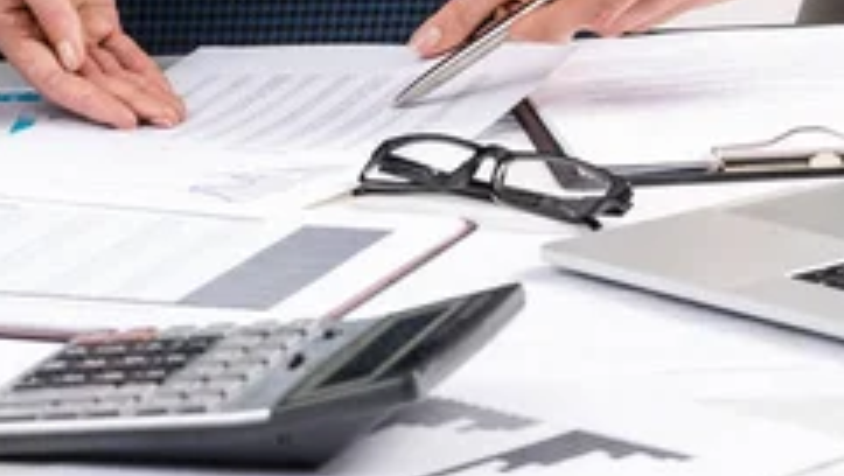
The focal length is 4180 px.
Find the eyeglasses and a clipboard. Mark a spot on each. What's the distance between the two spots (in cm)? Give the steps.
Eyeglasses: pixel (499, 176), depth ≈ 155.9 cm
Clipboard: pixel (15, 267), depth ≈ 148.4 cm
Gap across the image ≈ 17.8 cm
Depth gap = 155.9 - 148.4 = 7.5 cm
Total distance = √(gap across the image² + depth gap²) = √(17.8² + 7.5²) = 19.3 cm
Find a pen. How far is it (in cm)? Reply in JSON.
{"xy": [513, 19], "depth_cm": 171.8}
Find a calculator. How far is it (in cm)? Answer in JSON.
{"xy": [229, 386], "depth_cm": 130.7}
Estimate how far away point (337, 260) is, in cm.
148.5
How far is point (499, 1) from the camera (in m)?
1.760
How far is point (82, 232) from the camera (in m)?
1.522
